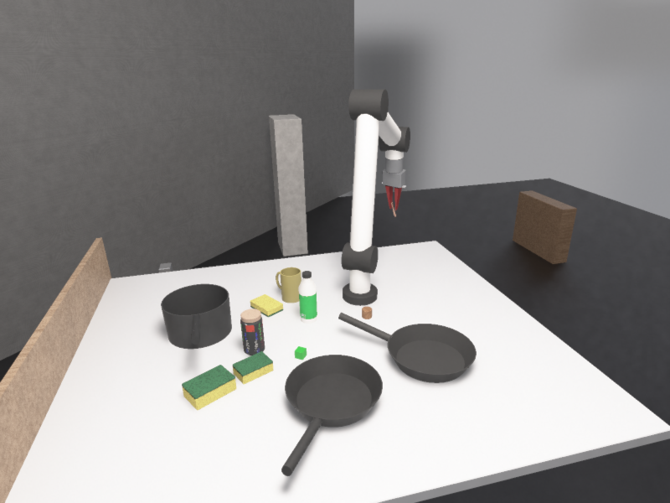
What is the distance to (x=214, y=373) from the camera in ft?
3.793

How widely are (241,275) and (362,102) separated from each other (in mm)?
819

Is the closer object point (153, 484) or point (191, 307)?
point (153, 484)

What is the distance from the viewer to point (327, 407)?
108.5 centimetres

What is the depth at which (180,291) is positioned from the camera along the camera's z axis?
143.8cm

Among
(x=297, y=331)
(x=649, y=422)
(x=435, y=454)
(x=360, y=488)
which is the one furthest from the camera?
(x=297, y=331)

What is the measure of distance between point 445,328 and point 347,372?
1.091ft

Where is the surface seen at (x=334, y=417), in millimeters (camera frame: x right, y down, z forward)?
(-1, 389, 1057)

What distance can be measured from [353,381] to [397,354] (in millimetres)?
175

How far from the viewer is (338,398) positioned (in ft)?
3.655

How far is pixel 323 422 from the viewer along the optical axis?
39.83 inches

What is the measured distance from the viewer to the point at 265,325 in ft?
4.714

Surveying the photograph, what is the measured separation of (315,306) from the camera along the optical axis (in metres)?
1.434

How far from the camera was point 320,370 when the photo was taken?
1.200 meters

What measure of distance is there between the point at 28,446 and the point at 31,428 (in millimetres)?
38

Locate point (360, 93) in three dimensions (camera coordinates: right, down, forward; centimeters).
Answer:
(7.9, -48.6, 138.3)

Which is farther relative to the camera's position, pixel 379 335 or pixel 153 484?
pixel 379 335
